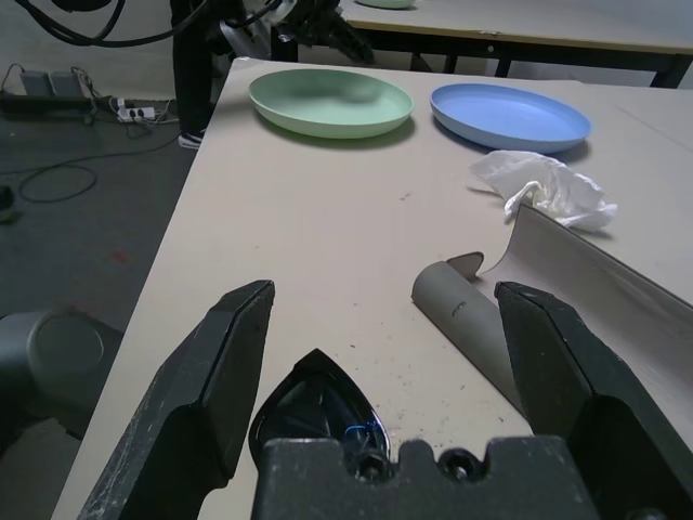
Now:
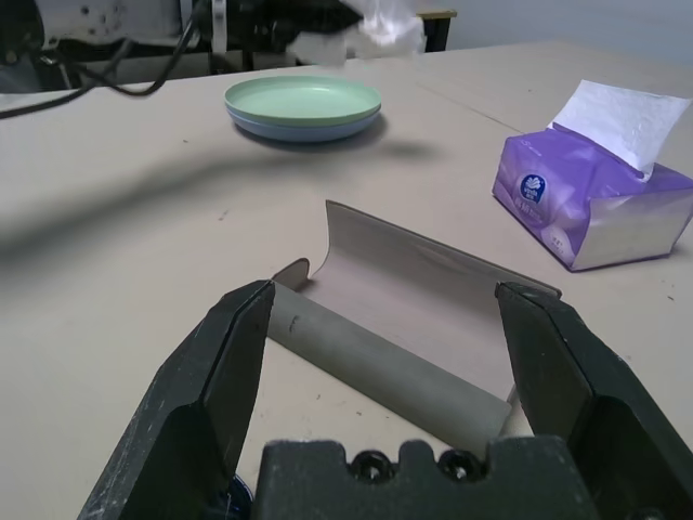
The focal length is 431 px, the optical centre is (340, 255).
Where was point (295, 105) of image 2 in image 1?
[495, 113]
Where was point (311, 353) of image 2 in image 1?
[466, 343]
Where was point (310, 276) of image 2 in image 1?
[480, 272]
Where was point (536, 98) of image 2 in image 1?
out of view
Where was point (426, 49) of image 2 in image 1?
[651, 84]
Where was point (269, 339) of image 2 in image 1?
[426, 317]
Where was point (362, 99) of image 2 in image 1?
[569, 120]
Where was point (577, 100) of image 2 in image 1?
out of view
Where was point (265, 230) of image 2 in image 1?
[443, 220]
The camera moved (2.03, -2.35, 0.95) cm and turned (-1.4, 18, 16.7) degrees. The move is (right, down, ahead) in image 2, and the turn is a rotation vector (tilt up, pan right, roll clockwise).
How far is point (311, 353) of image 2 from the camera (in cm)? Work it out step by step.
Match in image 1: (466, 343)
Lens distortion: small
Corrected for the turn = (466, 343) rotated by (1.4, -18, -16.7) degrees = (346, 310)
Shift in y = 310 - 353 = -43 px
Pixels from centre = 310 - 255 = 55 px
Depth = (focal length × move down - pixels from centre × move ahead) / shift = (431 × (-2.35) - 55 × 0.95) / (-43) = (-1012.85 - 52.25) / (-43) = -1065.1 / (-43) = 24.8 cm
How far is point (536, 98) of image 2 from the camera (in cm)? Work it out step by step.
Match in image 1: out of view, so can't triangulate
Depth ≈ 67.4 cm
